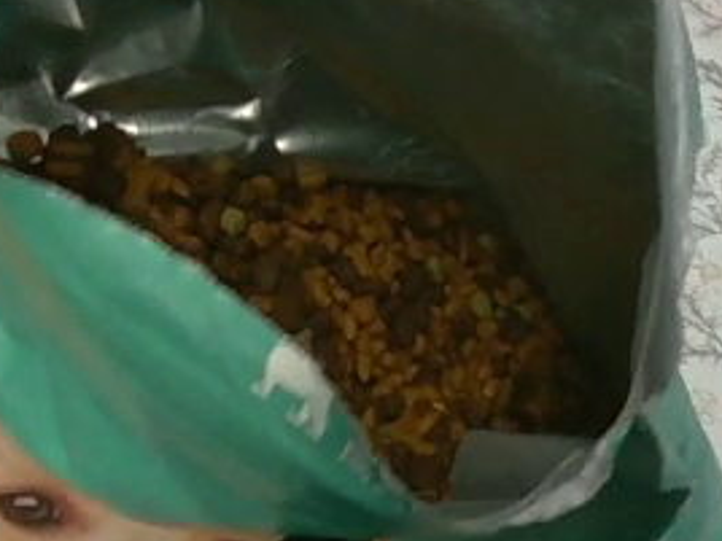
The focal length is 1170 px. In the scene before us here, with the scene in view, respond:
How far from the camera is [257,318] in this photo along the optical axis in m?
0.109

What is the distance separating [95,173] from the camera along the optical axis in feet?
0.891

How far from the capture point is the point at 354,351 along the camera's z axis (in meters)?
0.285

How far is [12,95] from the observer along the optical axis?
0.258m

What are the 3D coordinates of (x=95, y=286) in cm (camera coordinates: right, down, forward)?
(-2.3, 0.2, 11.2)

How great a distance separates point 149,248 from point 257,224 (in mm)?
175

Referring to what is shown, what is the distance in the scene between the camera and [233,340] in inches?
4.25

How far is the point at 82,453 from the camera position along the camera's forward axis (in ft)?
0.482

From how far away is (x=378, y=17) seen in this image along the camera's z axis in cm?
21.9

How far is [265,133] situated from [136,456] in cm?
16.6

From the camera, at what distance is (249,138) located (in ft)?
0.960

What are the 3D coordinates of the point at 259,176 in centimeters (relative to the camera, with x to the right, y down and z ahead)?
(-2.3, -2.2, 29.5)

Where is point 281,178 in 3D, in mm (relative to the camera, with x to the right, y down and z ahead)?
(-18, -22, 299)

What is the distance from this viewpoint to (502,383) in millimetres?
298
